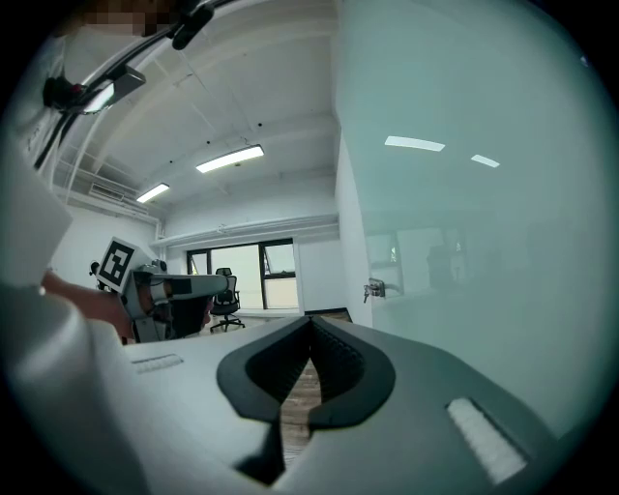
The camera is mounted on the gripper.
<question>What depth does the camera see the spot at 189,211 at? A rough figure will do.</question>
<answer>Depth: 301 centimetres.</answer>
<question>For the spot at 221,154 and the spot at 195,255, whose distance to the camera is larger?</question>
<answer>Farther: the spot at 195,255</answer>
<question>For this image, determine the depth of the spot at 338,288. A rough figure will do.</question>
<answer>I'd say 275 centimetres.</answer>
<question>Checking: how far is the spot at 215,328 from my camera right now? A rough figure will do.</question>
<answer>Estimated at 202 centimetres.</answer>
